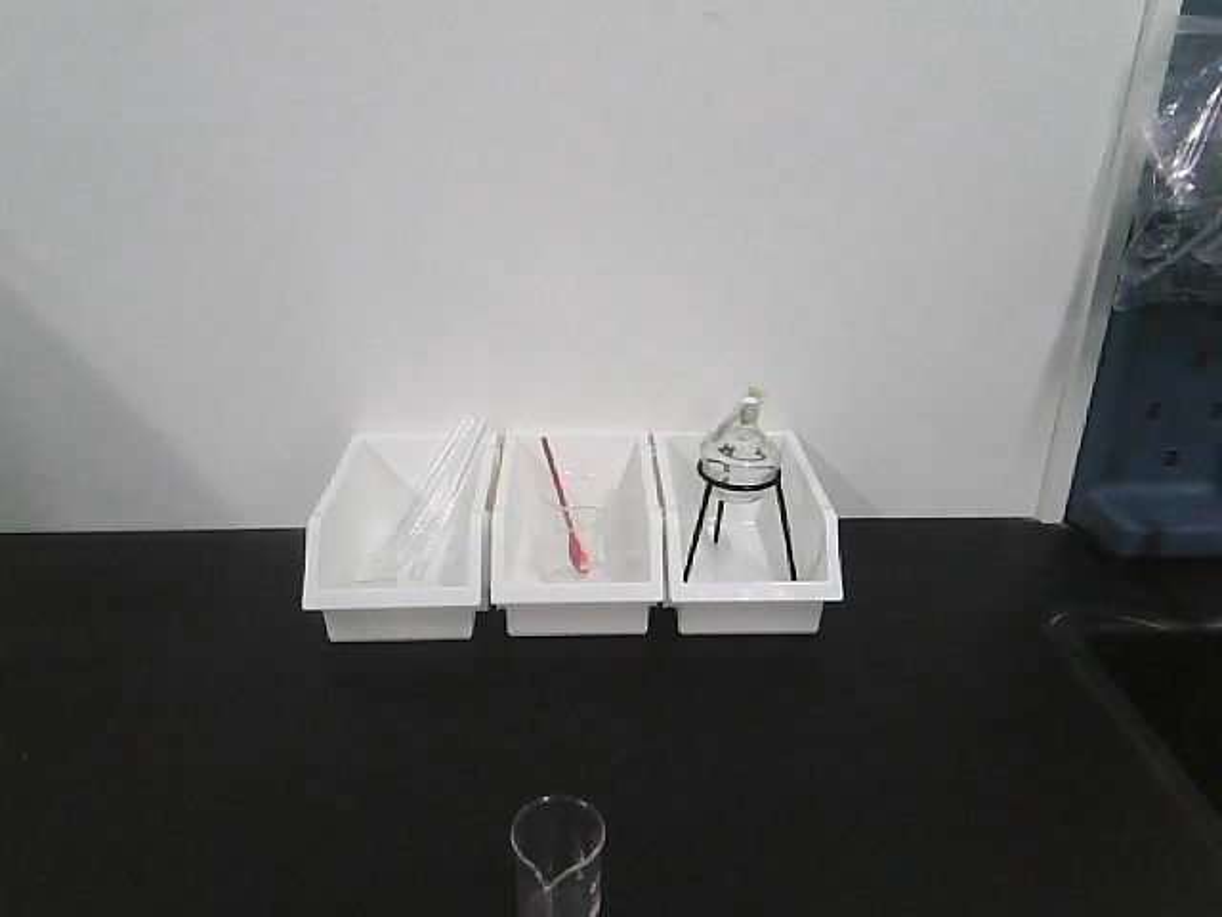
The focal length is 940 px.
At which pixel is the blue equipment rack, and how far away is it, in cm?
(1148, 482), 103.0 cm
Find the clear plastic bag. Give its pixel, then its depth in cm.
(1177, 258), 85.6 cm
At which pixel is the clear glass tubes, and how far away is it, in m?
(474, 442), 0.989 m
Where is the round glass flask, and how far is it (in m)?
(741, 459), 0.915 m
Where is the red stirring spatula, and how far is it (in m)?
(579, 551), 0.959 m
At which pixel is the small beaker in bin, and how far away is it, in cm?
(554, 558), 97.0 cm
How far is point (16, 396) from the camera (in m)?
0.972
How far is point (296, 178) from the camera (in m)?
0.904
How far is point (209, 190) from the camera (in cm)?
90.5
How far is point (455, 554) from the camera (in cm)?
99.3
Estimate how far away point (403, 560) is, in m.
0.971
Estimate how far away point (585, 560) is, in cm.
95.7
